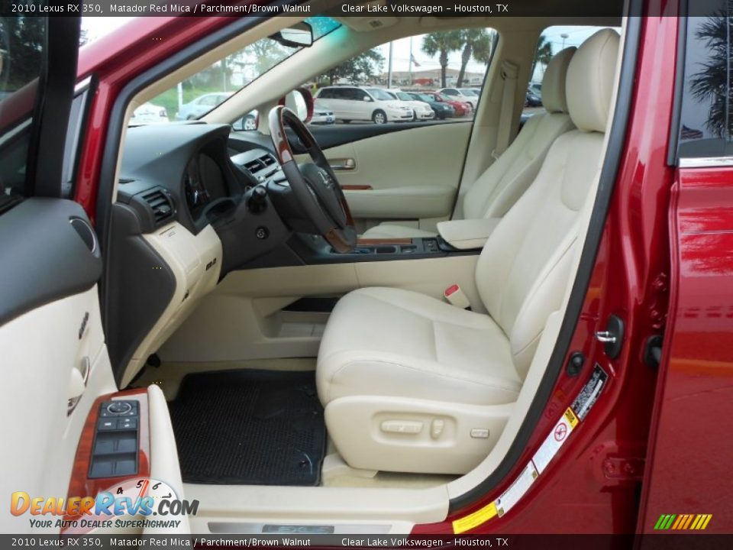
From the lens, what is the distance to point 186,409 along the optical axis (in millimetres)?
2092

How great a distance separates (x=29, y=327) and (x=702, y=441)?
3.38 feet

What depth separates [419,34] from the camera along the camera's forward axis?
9.78 feet

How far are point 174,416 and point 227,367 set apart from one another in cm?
36

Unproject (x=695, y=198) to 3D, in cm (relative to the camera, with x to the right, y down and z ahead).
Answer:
(54, -13, 105)

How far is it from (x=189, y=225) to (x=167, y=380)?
28.4 inches

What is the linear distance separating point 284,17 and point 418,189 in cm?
220

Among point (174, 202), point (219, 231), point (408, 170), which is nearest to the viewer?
point (174, 202)

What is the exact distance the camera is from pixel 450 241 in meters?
2.40

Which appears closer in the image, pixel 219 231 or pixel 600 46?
pixel 600 46

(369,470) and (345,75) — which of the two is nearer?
(369,470)

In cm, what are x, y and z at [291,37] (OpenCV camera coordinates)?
(-28, -90, 241)

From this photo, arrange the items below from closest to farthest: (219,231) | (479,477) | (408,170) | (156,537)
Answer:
(156,537) < (479,477) < (219,231) < (408,170)

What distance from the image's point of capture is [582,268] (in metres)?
1.19

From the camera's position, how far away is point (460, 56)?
3199mm

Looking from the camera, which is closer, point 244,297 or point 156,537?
point 156,537

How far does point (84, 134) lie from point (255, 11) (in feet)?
1.38

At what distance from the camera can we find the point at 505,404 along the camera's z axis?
1.53m

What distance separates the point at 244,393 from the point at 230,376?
141 millimetres

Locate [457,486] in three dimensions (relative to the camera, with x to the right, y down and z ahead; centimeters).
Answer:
(20, 47, 141)

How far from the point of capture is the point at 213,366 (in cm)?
236

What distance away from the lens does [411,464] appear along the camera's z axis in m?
1.55

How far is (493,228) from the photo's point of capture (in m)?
2.44
